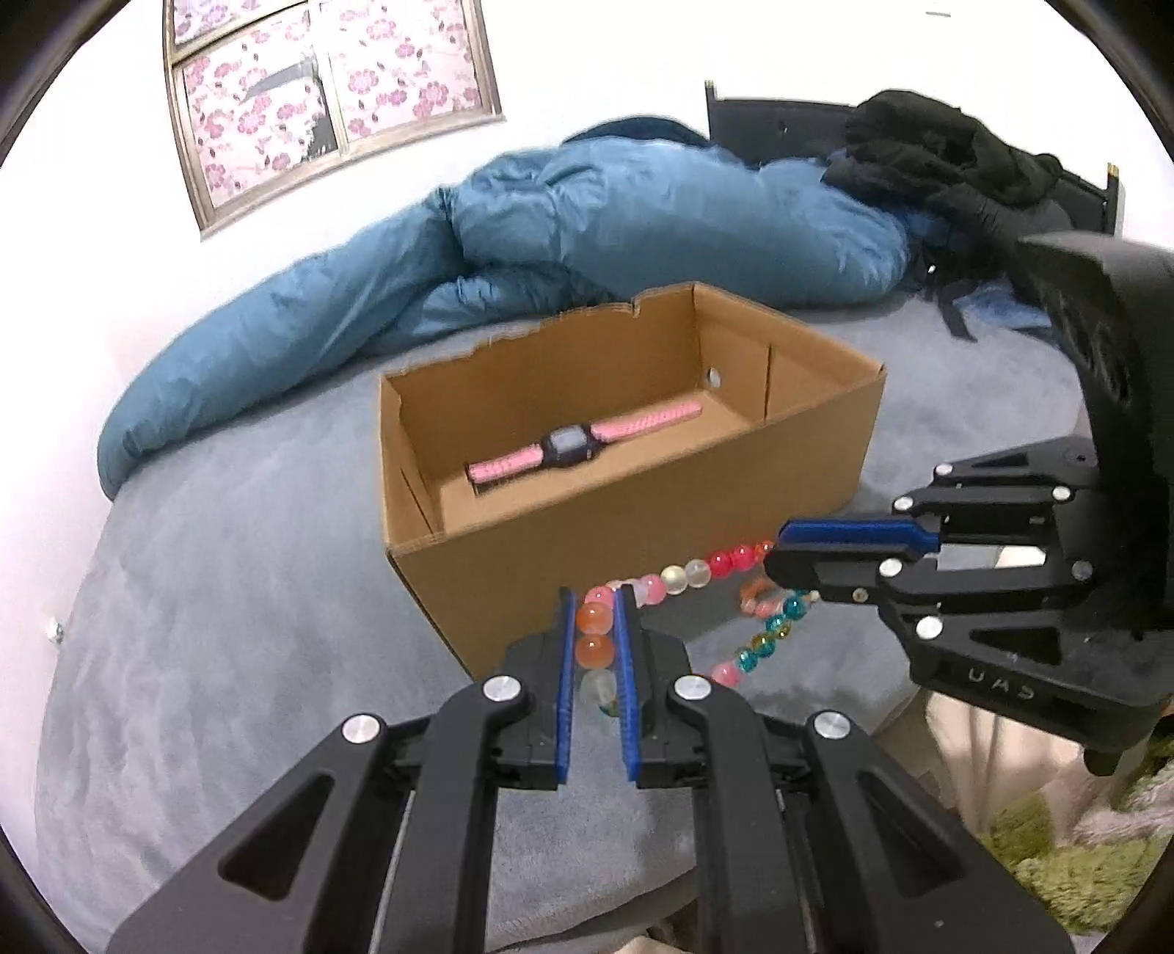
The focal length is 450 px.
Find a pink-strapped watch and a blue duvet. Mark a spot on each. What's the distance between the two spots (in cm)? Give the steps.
Pink-strapped watch: at (572, 445), depth ~ 37.2 cm
Blue duvet: at (593, 220), depth ~ 49.7 cm
Difference in the image plane ~ 30.7 cm
Depth difference = 49.7 - 37.2 = 12.5 cm
Straight-line distance = sqrt(difference in the image plane**2 + depth difference**2) = sqrt(30.7**2 + 12.5**2) = 33.1 cm
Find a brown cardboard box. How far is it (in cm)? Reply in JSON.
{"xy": [776, 445], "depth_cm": 21.9}
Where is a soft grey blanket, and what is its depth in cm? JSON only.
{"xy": [242, 610], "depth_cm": 29.2}
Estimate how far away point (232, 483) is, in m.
0.45
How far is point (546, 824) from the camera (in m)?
0.17
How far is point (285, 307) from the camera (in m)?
0.54
